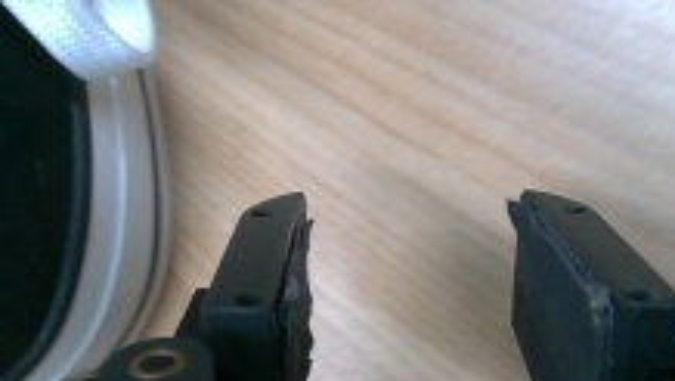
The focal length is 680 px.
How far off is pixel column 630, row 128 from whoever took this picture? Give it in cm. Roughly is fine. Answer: 12 cm
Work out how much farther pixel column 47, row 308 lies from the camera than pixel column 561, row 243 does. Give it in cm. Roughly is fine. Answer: 3 cm
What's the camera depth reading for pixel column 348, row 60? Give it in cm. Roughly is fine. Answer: 14 cm
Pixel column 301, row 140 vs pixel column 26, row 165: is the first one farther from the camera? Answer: yes
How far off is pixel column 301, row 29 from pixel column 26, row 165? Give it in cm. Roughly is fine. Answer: 6 cm
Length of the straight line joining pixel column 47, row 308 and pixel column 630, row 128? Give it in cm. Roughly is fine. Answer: 10 cm
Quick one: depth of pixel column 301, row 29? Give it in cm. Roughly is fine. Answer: 14 cm
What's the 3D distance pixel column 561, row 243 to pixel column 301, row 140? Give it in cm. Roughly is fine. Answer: 7 cm
